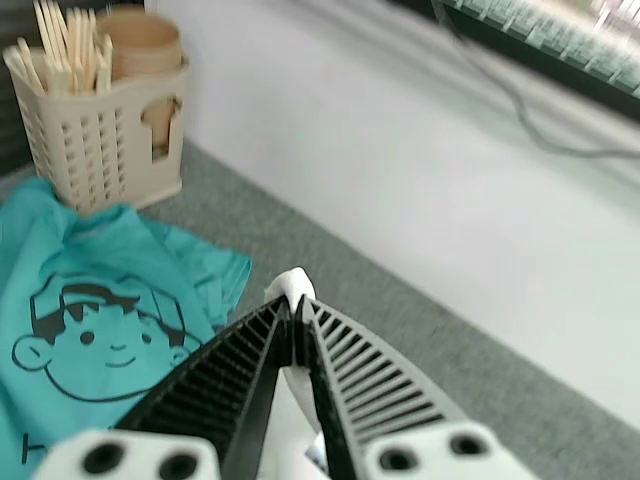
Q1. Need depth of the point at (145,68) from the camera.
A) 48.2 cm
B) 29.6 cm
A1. A

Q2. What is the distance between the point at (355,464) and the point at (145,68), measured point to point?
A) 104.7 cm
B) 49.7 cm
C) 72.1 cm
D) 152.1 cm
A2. B

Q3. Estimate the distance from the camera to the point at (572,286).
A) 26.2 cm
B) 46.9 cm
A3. B

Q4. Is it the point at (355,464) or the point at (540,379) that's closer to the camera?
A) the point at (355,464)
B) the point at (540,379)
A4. A

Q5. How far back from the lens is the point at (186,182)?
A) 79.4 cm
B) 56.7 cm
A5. B

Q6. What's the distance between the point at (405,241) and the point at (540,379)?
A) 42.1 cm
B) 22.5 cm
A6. B

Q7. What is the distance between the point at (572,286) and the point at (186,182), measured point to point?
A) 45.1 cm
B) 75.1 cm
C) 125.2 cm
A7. A

